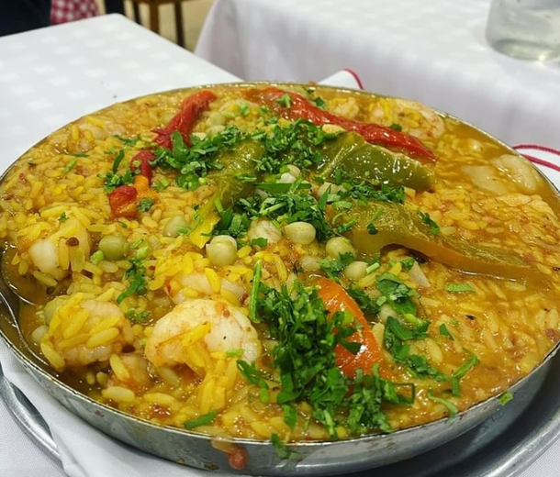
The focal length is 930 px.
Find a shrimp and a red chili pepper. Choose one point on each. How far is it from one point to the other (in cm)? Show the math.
Shrimp: at (201, 335), depth ≈ 33.5 cm
Red chili pepper: at (338, 120), depth ≈ 48.7 cm
Difference across the image ≈ 11.3 cm
Depth difference = 48.7 − 33.5 = 15.2 cm
Distance = √(difference across the image² + depth difference²) = √(11.3² + 15.2²) = 18.9 cm
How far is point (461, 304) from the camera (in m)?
0.376
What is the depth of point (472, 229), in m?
0.414
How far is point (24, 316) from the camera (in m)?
0.371
